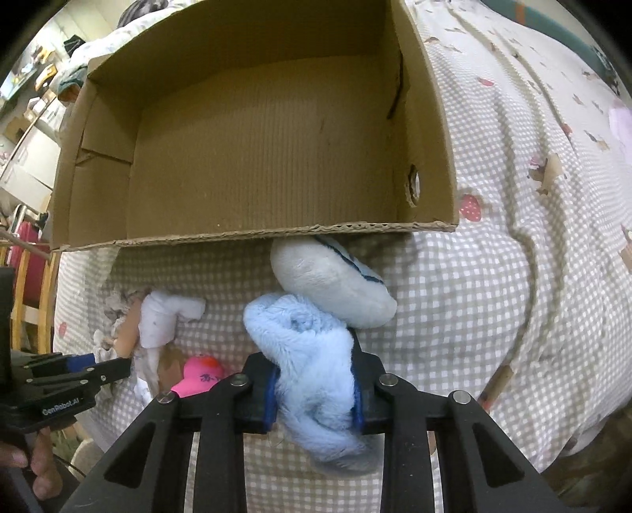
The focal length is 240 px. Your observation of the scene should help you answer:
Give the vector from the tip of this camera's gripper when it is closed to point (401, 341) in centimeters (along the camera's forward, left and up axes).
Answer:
(0.0, -4.9, -0.4)

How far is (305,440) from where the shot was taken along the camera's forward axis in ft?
0.26

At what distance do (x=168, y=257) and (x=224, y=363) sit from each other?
8.6 centimetres

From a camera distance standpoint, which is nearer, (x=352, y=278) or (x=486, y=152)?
(x=352, y=278)

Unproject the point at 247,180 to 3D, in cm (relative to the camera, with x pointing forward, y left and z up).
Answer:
(16.6, 4.9, 6.8)

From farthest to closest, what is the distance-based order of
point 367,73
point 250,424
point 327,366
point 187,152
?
1. point 187,152
2. point 367,73
3. point 327,366
4. point 250,424

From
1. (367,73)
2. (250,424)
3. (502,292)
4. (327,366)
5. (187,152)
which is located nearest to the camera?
(250,424)

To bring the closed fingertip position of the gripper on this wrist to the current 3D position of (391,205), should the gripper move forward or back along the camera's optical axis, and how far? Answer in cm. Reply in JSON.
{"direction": "forward", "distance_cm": 2.4}

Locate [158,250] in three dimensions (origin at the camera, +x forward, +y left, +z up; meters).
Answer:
(0.156, 0.117, 0.017)

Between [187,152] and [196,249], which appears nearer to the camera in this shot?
[196,249]

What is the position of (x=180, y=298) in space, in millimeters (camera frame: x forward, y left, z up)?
(154, 95, -19)

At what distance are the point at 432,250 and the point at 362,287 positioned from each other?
6.5 cm

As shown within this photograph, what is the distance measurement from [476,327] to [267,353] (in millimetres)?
116

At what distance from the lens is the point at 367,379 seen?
0.272 feet

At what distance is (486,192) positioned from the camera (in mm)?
150

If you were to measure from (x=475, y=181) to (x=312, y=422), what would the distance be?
0.20 m

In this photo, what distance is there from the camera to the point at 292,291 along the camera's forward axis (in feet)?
0.34

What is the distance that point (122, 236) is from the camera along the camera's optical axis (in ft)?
0.61

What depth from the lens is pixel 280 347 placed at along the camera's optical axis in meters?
0.09

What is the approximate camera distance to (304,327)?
0.314 ft

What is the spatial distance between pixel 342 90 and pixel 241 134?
0.09m

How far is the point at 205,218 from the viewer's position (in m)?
0.17

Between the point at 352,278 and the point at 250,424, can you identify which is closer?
the point at 250,424

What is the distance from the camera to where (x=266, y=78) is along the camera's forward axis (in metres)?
0.16

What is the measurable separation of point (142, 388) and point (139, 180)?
19.2 centimetres

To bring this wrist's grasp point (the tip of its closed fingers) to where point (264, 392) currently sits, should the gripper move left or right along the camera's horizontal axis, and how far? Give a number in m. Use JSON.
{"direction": "left", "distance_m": 0.019}

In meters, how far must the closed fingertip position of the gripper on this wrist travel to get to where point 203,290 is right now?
0.09
